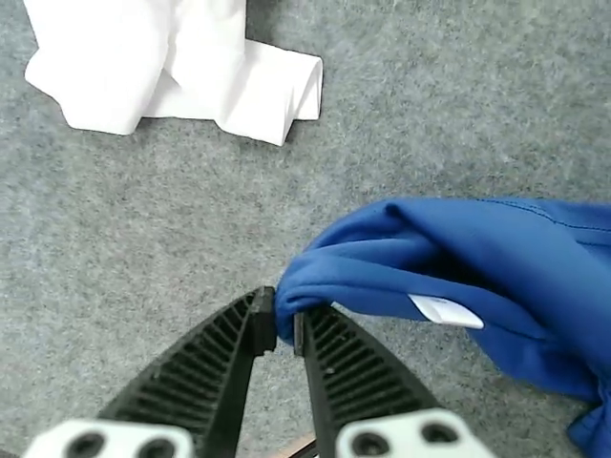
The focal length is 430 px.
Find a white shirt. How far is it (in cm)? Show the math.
Pixel: (162, 67)
Endpoints: (31, 57), (322, 77)
Span in the image = sqrt((322 - 31)^2 + (77 - 57)^2) = 292 px
Physical span: about 14.4 cm
Depth = focal length * physical span / span in the image = 430 * 14.4 / 292 = 21.2 cm
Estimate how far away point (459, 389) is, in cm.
22.3
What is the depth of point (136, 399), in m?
0.085
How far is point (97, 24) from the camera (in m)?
0.187
